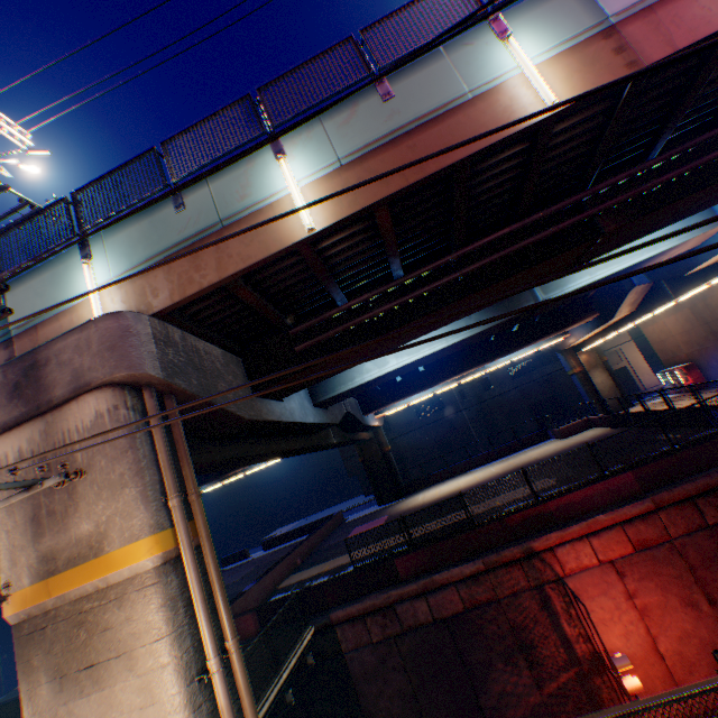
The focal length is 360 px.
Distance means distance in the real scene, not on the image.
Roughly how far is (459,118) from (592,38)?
2.78m

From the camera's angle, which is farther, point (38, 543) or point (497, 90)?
point (497, 90)

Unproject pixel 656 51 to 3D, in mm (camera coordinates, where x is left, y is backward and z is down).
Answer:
(-5344, -6441, -5526)

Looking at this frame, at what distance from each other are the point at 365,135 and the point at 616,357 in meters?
47.7

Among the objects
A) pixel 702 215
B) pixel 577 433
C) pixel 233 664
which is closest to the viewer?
pixel 233 664

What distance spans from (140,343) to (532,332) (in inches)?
965

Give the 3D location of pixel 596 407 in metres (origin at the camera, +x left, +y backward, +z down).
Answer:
(-21.54, -32.59, 4.43)

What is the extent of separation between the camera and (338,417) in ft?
62.5

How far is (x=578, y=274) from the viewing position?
1452cm

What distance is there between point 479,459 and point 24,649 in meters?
33.1

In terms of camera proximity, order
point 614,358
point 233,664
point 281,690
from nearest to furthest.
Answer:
point 233,664, point 281,690, point 614,358

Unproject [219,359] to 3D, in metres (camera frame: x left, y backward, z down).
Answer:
(3.70, -9.51, 0.01)

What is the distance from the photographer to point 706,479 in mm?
11836

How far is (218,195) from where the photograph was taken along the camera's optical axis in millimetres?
7805

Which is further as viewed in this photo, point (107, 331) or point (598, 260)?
point (107, 331)

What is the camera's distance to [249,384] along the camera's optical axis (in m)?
3.29

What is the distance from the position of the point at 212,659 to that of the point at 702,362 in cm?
3473

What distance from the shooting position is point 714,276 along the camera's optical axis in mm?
16719

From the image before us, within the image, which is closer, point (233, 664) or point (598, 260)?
point (598, 260)

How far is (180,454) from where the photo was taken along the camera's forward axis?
23.6 ft

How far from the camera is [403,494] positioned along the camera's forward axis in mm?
34562

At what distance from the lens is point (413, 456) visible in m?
45.5

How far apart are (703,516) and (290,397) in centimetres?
1449
